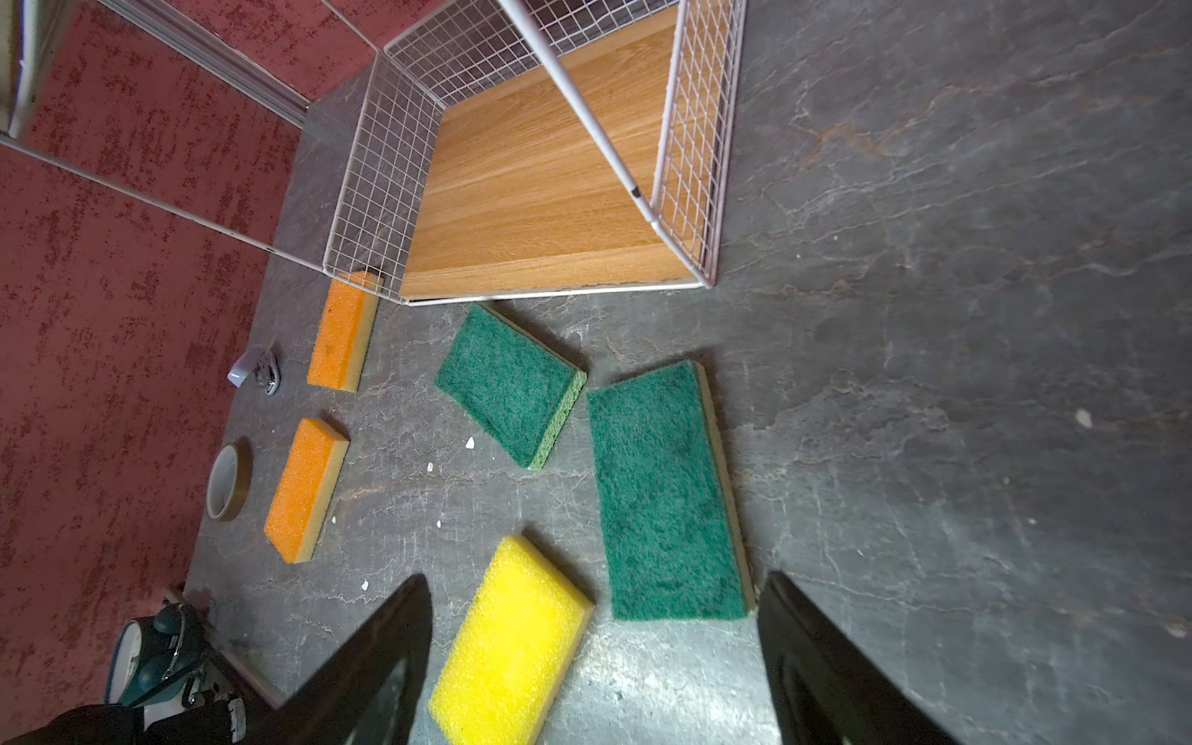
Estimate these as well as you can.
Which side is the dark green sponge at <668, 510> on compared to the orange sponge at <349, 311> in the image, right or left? Right.
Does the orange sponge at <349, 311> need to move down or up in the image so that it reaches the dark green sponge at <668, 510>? Down.
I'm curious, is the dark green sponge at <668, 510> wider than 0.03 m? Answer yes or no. Yes.
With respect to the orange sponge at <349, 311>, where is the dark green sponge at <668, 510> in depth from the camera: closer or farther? Closer.
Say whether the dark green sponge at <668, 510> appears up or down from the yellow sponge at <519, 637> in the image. Up.
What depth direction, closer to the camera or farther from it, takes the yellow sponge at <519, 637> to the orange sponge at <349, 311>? Farther.
